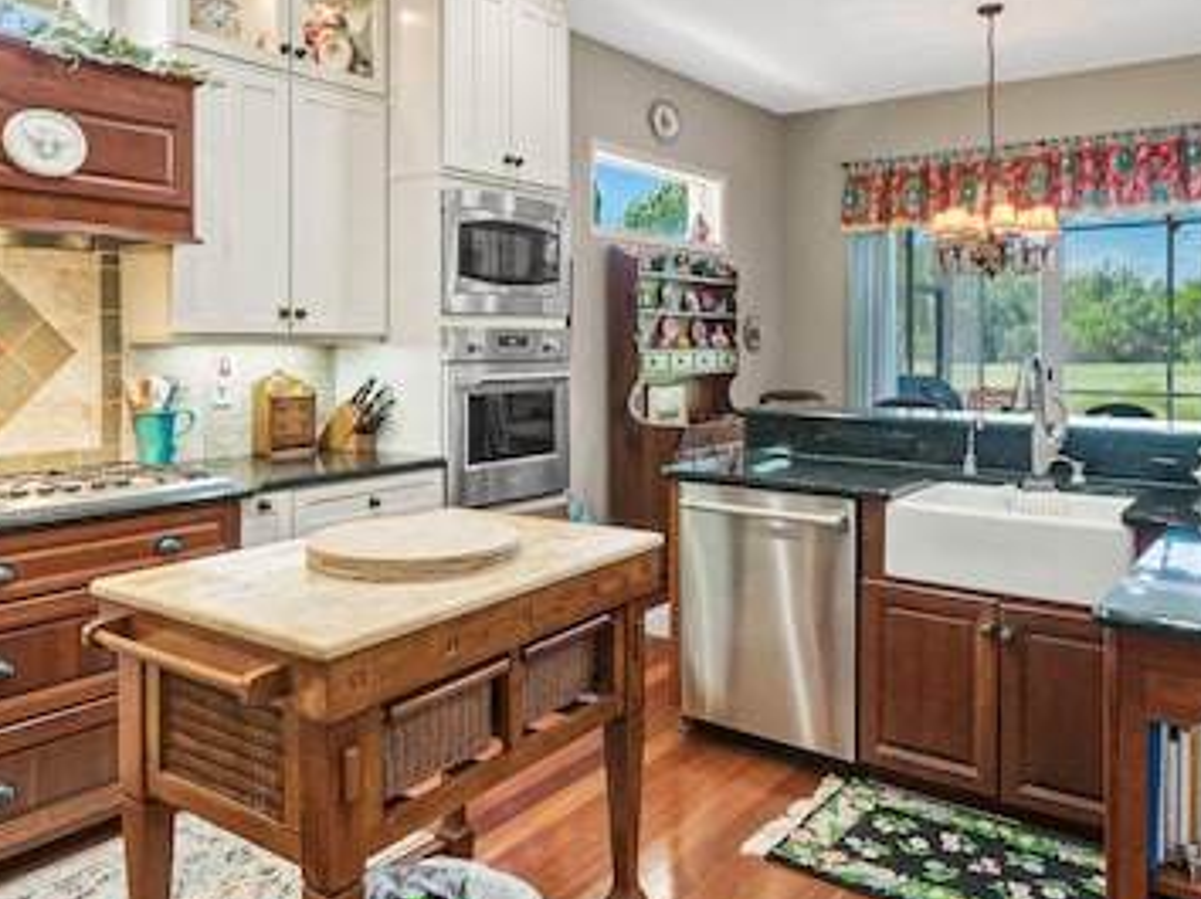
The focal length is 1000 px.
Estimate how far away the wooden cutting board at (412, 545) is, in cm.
177.0
